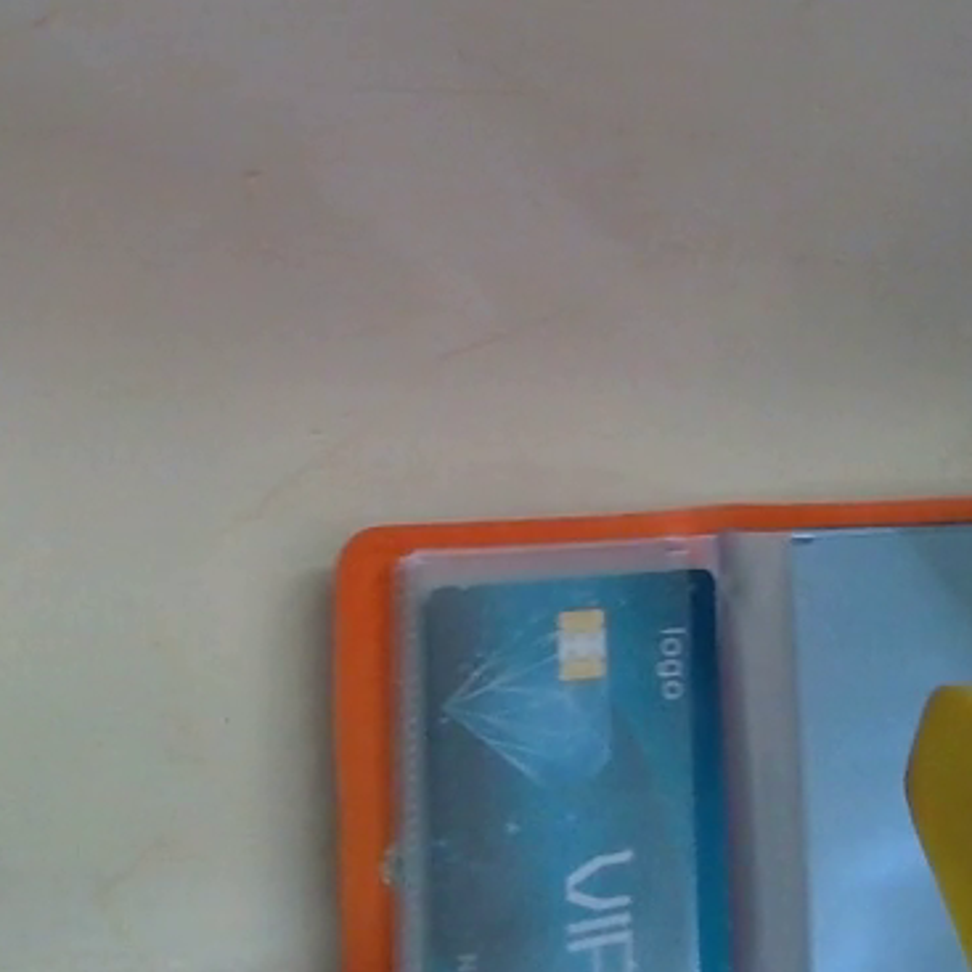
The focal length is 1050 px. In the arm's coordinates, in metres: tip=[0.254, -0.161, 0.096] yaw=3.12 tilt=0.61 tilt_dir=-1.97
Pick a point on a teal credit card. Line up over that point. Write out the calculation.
Teal credit card: pixel (565, 806)
Spot straight below the gripper: (261, 624)
Error right in the image ≈ 0.045 m
Error up in the image ≈ -0.027 m
Image right, in the arm's axes = (cos(yaw), sin(yaw)) = (cos(3.12), sin(3.12)) = (-1.000, 0.022)
Image up, in the arm's axes = (-sin(yaw), cos(yaw)) = (-0.022, -1.000)
Move = error right · image right + error up · image up = 0.045 · (-1.000, 0.022) + (-0.027) · (-0.022, -1.000) = (-0.044, 0.028) m
Goal = tip + move = (0.254, -0.161) + (-0.044, 0.028) = (0.210, -0.133) m
Distance to move = √((-0.044)² + 0.028²) = 0.052 m
Lined up before the move (within 0.02 m)? 0.052 ≥ 0.02, so no
